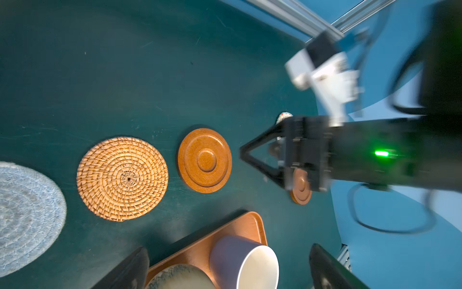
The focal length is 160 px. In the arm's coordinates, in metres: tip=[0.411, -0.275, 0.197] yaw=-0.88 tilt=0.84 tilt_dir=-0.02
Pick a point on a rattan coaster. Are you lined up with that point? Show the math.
Rattan coaster: at (122, 172)
Where the gripper would land if lowered straight down: (153, 210)
Gap right in the image: about -0.043 m
Gap up in the image: about 0.052 m
Image right, in the arm's axes = (cos(yaw), sin(yaw)) = (cos(-0.88), sin(-0.88)) = (0.637, -0.771)
Image up, in the arm's axes = (-sin(yaw), cos(yaw)) = (0.771, 0.637)
Move = gap right * image right + gap up * image up = -0.043 * (0.637, -0.771) + 0.052 * (0.771, 0.637) = (0.013, 0.066) m
New position = tip + move = (0.411, -0.275) + (0.013, 0.066) = (0.424, -0.209) m
Distance to move = sqrt(0.013^2 + 0.066^2) = 0.067 m
Lined up (within 0.02 m)? 0.067 >= 0.02, so no
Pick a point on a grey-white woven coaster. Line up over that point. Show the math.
Grey-white woven coaster: at (36, 188)
Where the gripper would land if lowered straight down: (153, 210)
Gap right in the image: about -0.120 m
Gap up in the image: about 0.034 m
Image right, in the arm's axes = (cos(yaw), sin(yaw)) = (cos(-0.88), sin(-0.88)) = (0.637, -0.771)
Image up, in the arm's axes = (-sin(yaw), cos(yaw)) = (0.771, 0.637)
Move = gap right * image right + gap up * image up = -0.120 * (0.637, -0.771) + 0.034 * (0.771, 0.637) = (-0.050, 0.114) m
New position = tip + move = (0.411, -0.275) + (-0.050, 0.114) = (0.361, -0.161) m
Distance to move = sqrt((-0.050)^2 + 0.114^2) = 0.124 m
Already lined up (within 0.02 m)? 0.124 >= 0.02, so no
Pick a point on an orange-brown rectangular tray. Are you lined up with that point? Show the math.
Orange-brown rectangular tray: at (246, 226)
Where the gripper would land if lowered straight down: (153, 210)
Gap right in the image: about 0.182 m
Gap up in the image: about -0.048 m
Image right, in the arm's axes = (cos(yaw), sin(yaw)) = (cos(-0.88), sin(-0.88)) = (0.637, -0.771)
Image up, in the arm's axes = (-sin(yaw), cos(yaw)) = (0.771, 0.637)
Move = gap right * image right + gap up * image up = 0.182 * (0.637, -0.771) + (-0.048) * (0.771, 0.637) = (0.079, -0.171) m
New position = tip + move = (0.411, -0.275) + (0.079, -0.171) = (0.490, -0.446) m
Distance to move = sqrt(0.079^2 + (-0.171)^2) = 0.188 m
Lined up (within 0.02 m)? 0.188 >= 0.02, so no
